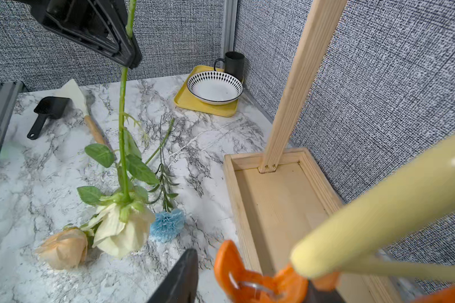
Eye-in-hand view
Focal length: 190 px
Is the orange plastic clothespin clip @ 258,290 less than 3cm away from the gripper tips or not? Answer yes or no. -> yes
